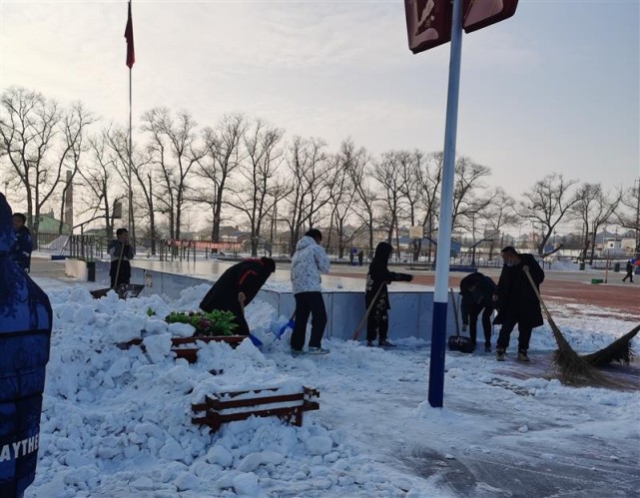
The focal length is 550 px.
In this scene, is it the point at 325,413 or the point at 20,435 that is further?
the point at 325,413

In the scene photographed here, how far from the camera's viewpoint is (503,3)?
4273mm

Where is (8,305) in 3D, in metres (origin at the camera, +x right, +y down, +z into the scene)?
(-0.90, 0.16, 1.60)

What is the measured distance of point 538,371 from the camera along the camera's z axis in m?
7.00

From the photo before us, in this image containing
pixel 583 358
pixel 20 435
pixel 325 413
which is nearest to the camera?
pixel 20 435

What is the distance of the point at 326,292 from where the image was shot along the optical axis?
8508 mm

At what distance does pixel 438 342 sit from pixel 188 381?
7.04ft

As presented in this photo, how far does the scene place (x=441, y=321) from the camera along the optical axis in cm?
482

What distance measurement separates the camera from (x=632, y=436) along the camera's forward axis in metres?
4.49

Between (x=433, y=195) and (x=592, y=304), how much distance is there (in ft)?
154

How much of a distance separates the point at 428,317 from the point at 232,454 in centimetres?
611

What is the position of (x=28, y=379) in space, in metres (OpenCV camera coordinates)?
(-0.89, 0.40, 1.68)

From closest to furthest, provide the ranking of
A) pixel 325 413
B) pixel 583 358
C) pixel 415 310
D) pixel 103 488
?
pixel 103 488 < pixel 325 413 < pixel 583 358 < pixel 415 310

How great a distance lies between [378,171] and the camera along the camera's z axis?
201 feet

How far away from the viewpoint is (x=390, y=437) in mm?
4266

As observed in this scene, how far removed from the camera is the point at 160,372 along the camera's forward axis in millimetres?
4617

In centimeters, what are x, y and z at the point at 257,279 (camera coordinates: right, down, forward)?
(-78, 38, 685)

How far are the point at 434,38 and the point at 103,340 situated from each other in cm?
399

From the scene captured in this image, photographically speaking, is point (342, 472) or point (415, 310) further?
point (415, 310)

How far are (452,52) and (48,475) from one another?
4.37 meters

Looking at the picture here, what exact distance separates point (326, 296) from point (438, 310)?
147 inches

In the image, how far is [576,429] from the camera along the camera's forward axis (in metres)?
4.66

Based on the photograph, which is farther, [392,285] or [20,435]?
[392,285]
